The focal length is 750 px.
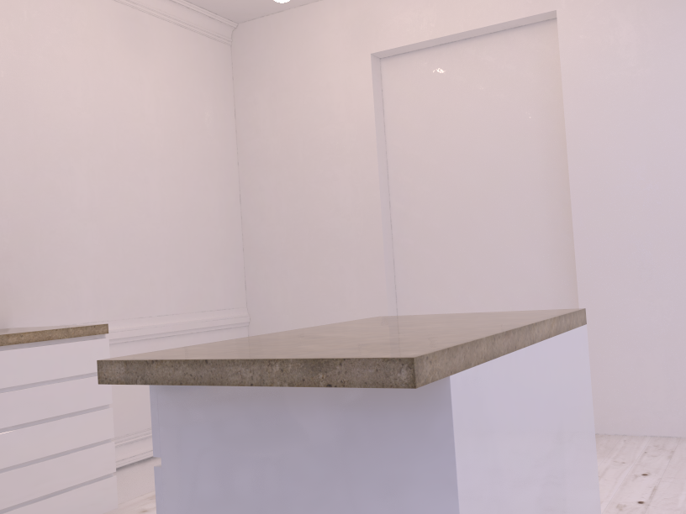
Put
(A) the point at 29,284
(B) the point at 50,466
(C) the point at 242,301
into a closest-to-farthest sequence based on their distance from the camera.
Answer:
(B) the point at 50,466 → (A) the point at 29,284 → (C) the point at 242,301

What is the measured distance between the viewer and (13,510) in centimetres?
295

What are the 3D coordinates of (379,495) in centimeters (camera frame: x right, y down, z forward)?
(6, 40, 125)

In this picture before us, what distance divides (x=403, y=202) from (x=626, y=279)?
5.03 ft

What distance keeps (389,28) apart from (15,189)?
8.32 feet

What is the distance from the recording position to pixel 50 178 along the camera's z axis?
160 inches

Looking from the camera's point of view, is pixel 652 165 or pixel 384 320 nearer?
pixel 384 320

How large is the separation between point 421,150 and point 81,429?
278 centimetres

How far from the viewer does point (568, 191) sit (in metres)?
4.47

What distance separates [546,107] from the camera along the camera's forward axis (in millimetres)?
4535

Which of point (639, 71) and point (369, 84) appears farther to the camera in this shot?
point (369, 84)

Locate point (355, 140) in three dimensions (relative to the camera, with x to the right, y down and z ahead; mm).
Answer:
(82, -787, 5040)

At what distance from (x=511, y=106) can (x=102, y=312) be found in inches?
109

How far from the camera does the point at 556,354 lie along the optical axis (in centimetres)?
177

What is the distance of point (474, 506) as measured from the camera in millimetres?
1242

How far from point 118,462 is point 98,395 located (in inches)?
41.5

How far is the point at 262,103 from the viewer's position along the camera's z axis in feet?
17.8

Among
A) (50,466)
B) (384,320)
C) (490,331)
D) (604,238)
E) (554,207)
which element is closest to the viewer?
(490,331)

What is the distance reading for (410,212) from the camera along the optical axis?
4987 millimetres

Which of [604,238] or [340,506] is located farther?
[604,238]

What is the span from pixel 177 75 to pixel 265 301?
1.69 metres

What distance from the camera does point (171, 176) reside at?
490cm

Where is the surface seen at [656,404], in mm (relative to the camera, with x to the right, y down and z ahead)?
(1730, 813, 4099)
